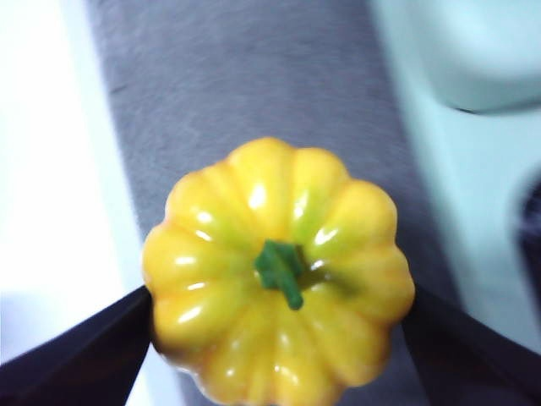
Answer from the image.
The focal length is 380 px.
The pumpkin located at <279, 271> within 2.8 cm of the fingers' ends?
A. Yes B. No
B
